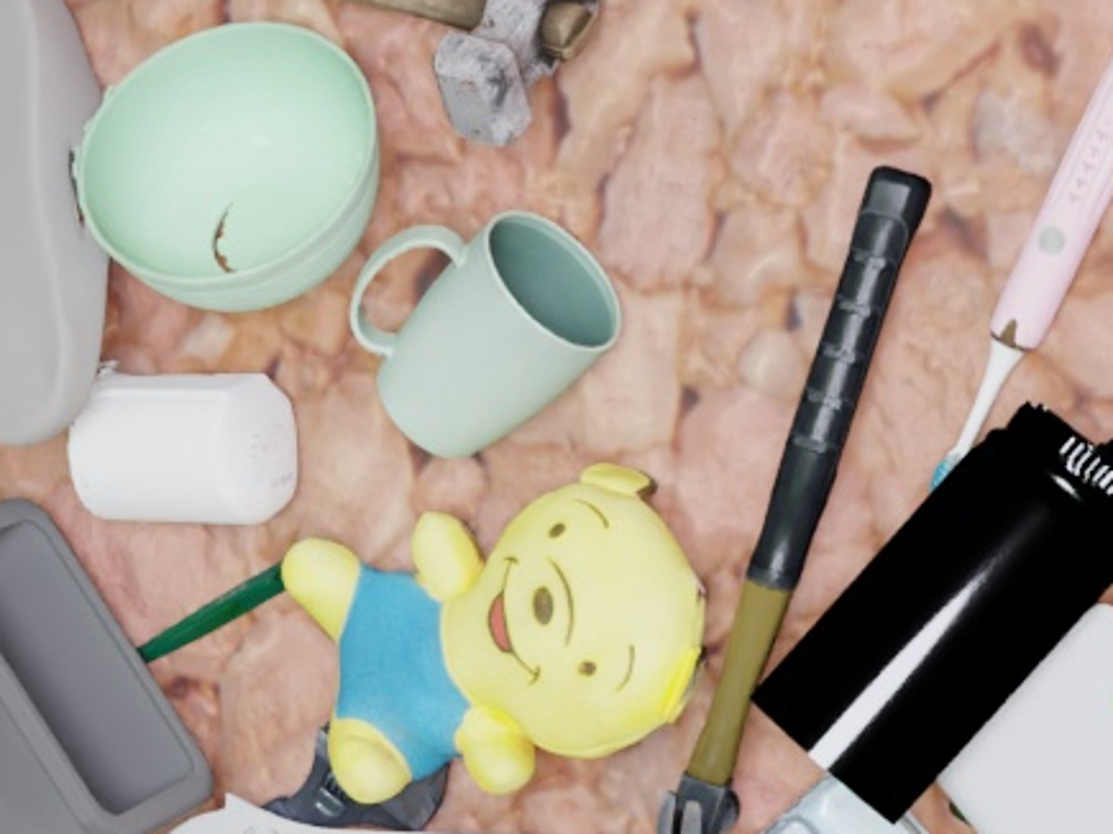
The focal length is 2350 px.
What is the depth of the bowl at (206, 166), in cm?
114.4
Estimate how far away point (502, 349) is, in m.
1.074
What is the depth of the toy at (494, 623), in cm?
114.4
